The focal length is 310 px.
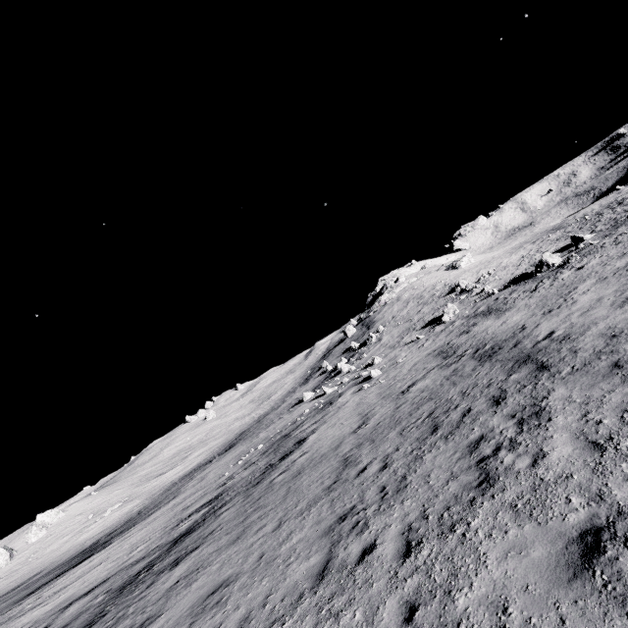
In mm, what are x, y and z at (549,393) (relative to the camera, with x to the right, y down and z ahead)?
(6561, 2232, 8766)

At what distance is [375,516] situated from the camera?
7883 mm

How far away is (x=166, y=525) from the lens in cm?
2002

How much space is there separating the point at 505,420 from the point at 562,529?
425 cm

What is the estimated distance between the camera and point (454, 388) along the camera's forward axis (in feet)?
44.7

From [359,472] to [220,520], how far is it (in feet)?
26.6

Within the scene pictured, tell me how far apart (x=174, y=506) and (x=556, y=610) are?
28.3m

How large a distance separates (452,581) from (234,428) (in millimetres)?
71330

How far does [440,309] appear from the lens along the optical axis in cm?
4431

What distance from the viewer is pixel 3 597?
32.1 m

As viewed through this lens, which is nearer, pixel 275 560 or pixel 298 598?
pixel 298 598

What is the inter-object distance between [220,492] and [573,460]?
20.2 metres

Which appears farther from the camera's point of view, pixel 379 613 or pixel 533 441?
pixel 533 441

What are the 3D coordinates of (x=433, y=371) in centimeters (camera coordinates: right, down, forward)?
(705, 340, 1858)

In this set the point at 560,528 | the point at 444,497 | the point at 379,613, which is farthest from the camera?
the point at 444,497

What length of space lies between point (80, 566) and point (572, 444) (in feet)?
103

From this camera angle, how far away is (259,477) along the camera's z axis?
18.1 m

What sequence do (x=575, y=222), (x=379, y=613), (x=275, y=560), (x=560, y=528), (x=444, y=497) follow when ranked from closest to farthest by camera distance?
(x=560, y=528), (x=379, y=613), (x=444, y=497), (x=275, y=560), (x=575, y=222)

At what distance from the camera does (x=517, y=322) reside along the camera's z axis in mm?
18141

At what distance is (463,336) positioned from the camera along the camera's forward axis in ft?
76.7

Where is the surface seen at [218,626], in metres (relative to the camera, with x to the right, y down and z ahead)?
(-2.21, 7.22, 7.25)

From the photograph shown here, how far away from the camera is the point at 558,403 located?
8.03 meters

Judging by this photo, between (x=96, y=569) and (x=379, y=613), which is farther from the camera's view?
(x=96, y=569)
